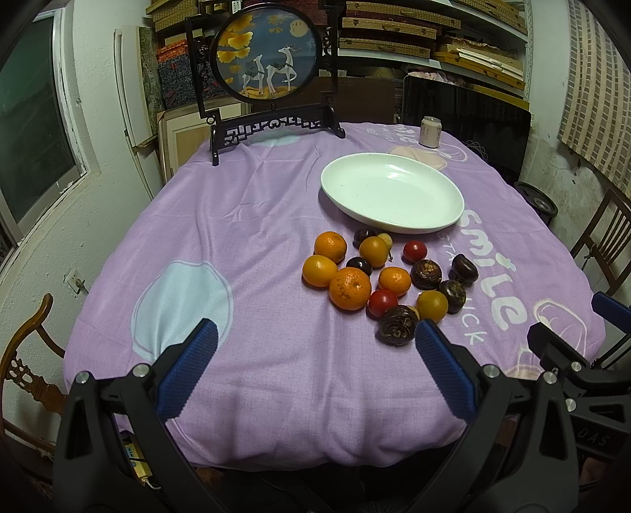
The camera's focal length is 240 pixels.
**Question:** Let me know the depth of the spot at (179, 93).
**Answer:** I'd estimate 1.147 m.

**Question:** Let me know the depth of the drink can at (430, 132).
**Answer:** I'd estimate 0.595 m.

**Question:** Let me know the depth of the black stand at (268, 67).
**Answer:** I'd estimate 0.499 m.

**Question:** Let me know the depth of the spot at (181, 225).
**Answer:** I'd estimate 0.371 m.

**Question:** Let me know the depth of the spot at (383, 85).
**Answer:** I'd estimate 1.085 m.

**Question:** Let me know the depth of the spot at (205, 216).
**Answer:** I'd estimate 0.384 m.

